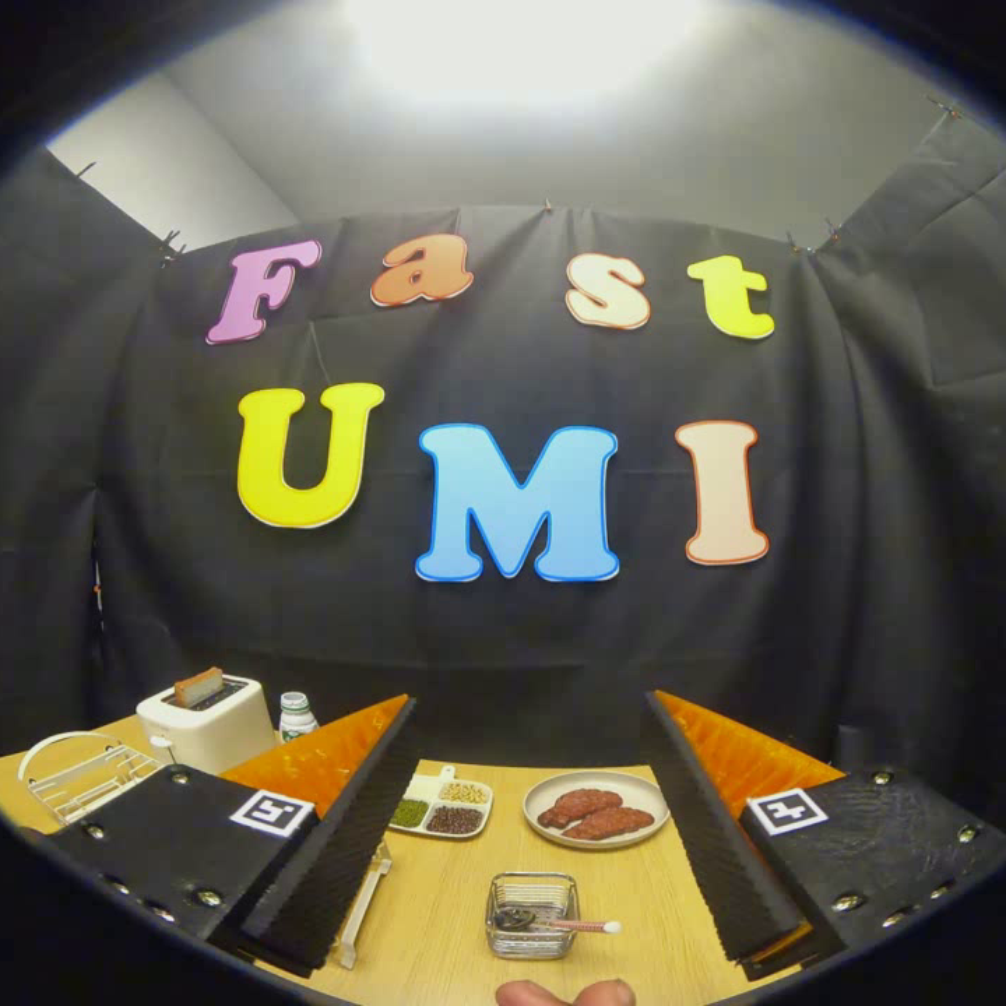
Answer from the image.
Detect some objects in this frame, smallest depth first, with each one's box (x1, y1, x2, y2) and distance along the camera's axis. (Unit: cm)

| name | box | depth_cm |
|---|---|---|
| white toaster | [136, 673, 277, 774] | 46.1 |
| white bottle | [279, 692, 319, 742] | 48.0 |
| raw meat piece | [563, 806, 654, 840] | 48.5 |
| raw meat piece | [537, 788, 623, 829] | 52.2 |
| white round plate | [523, 770, 669, 850] | 56.8 |
| yellow letter sign | [238, 383, 384, 528] | 76.3 |
| blue letter sign | [416, 423, 619, 581] | 79.8 |
| yellow letter sign | [687, 256, 774, 340] | 87.9 |

